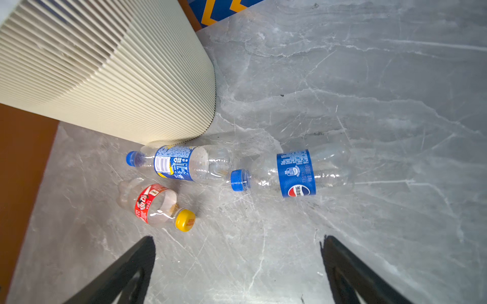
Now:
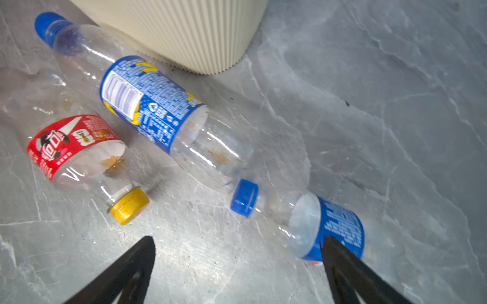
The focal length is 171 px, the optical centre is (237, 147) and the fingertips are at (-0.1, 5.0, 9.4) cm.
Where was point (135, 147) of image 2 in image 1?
[181, 193]
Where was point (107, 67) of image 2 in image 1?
[154, 156]
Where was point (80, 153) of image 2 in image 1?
[154, 199]
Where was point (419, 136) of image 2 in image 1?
[340, 79]
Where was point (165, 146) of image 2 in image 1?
[187, 175]
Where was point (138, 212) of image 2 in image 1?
[189, 220]
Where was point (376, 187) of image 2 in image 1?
[331, 127]
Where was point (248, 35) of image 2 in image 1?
[211, 103]
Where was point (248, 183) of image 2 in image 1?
[236, 170]
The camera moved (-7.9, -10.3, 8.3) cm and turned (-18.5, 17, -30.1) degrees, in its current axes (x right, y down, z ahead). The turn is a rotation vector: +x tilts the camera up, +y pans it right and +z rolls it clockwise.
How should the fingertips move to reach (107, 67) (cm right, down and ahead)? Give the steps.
Match in image 1: (154, 156)
Lens distortion: small, but non-square pixels can throw off triangulation
Estimated depth ≈ 14.6 cm
Right of the camera ≈ -11.1 cm
Down from the camera ≈ -6.4 cm
From the fingertips = (right, down, depth) - fingertips = (-11.1, -6.4, 14.6) - (-0.1, 5.0, 9.4) = (-11.0, -11.4, 5.2) cm
Would closing now pinch that exact spot? no
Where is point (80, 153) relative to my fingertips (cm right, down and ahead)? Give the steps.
Match in image 1: (154, 199)
Lens distortion: small
With the camera's turn undone = (154, 199) rotated by (18.5, -17, 30.1) degrees = (76, 75)
Shift in y = 75 - 153 = -78 px
Pixels from centre = 75 - 147 = -72 px
Depth = (focal length * move down - pixels from centre * move ahead) / shift = (171 * (-10.3) - (-72) * 8.3) / (-78) = (-1761.3 - (-597.6)) / (-78) = -1163.7 / (-78) = 14.9 cm
Right of the camera = (x - centre x) * depth / focal length = (80 - 237) * 14.9 / 171 = -13.7 cm
Down from the camera = (y - centre y) * depth / focal length = (153 - 147) * 14.9 / 171 = 0.5 cm
From the fingertips = (right, down, depth) - fingertips = (-13.7, 0.5, 14.9) - (-0.1, 5.0, 9.4) = (-13.6, -4.5, 5.5) cm
Would closing now pinch that exact spot? no
